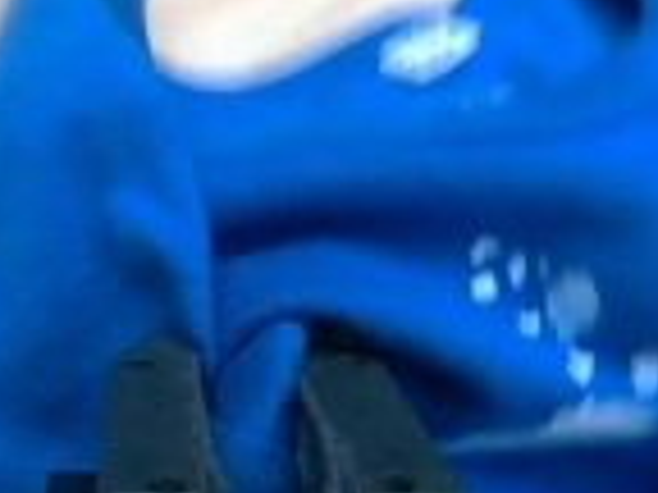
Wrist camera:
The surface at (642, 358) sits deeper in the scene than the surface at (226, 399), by 0.029 m.
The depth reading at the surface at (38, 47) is 0.165 m.
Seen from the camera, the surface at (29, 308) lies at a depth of 0.132 m.
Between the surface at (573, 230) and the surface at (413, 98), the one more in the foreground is the surface at (573, 230).
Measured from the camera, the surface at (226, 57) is 0.203 m away.
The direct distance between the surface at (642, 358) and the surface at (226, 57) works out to 0.100 m.
